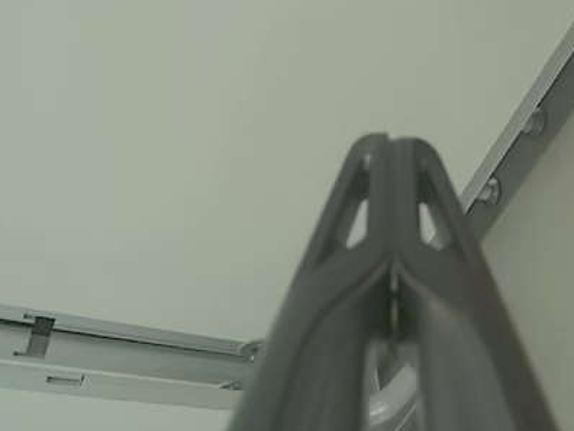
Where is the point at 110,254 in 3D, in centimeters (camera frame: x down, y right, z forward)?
(4.2, -19.8, 85.7)

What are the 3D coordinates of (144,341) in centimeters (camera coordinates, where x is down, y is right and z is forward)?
(15.6, -17.7, 96.3)

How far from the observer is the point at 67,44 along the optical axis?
66.7 cm

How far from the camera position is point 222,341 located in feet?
3.210

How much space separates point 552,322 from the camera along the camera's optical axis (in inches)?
29.81

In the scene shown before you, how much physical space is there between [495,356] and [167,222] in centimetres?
77.5

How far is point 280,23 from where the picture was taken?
666 mm

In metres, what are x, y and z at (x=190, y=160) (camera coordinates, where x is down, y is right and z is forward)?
(-0.059, -0.100, 0.772)

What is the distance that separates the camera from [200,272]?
88.9cm

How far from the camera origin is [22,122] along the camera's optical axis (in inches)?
28.45

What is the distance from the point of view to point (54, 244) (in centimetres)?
84.0

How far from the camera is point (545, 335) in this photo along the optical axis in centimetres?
76.3

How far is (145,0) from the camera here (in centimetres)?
64.3
